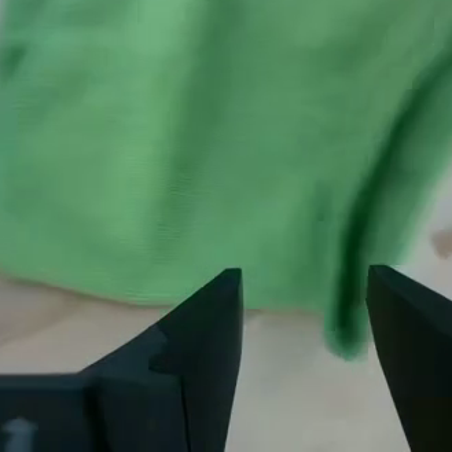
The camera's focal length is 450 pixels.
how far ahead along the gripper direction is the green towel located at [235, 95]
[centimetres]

14.3 centimetres

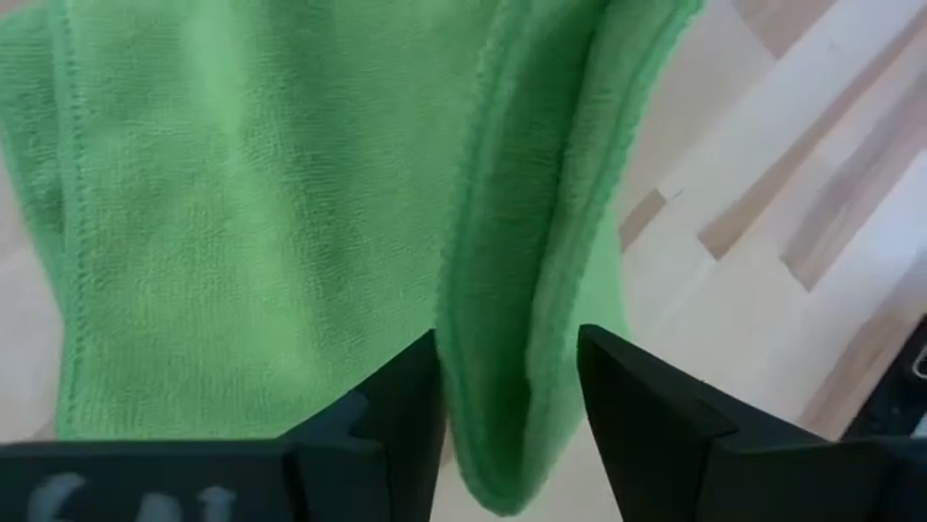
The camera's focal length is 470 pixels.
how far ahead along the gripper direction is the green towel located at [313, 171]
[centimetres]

6.3 centimetres

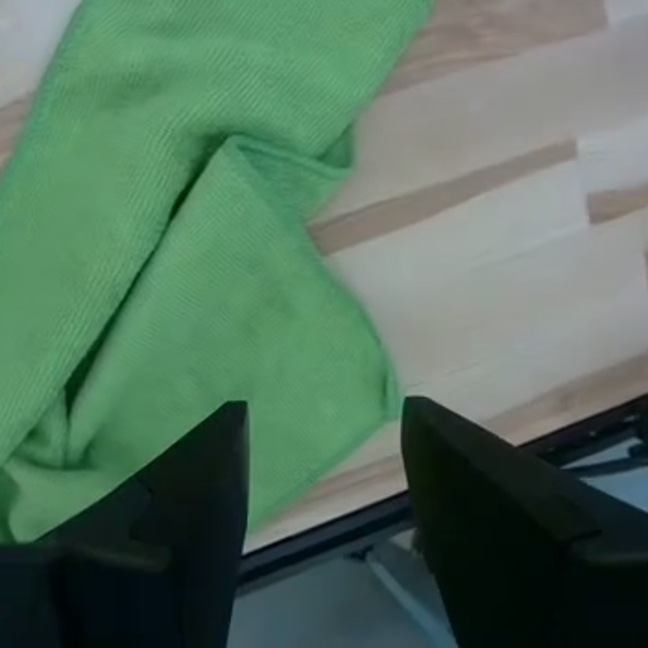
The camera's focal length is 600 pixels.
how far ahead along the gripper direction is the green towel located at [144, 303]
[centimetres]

12.4 centimetres

